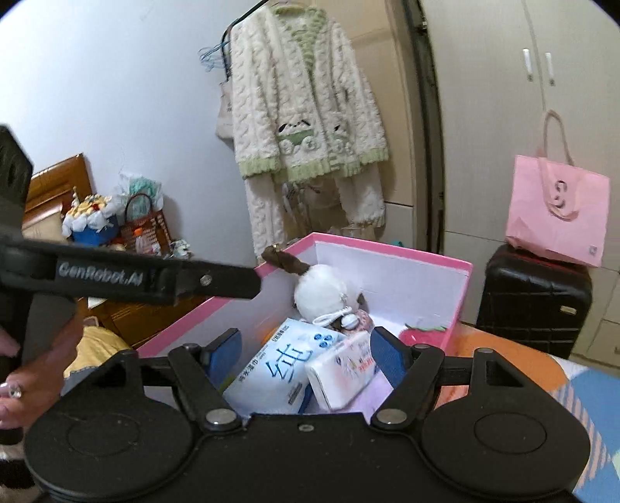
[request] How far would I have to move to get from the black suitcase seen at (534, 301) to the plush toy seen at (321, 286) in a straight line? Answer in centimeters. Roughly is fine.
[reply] Around 66 cm, point to point.
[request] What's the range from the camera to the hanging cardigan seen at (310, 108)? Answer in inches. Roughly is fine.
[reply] Approximately 32 in.
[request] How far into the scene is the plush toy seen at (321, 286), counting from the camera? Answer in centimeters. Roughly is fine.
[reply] Somewhere near 32 cm.
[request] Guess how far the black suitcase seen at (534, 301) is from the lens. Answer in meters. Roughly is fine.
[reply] The depth is 0.59 m.
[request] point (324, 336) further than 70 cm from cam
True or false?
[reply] False
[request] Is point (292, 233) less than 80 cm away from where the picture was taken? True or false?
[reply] False
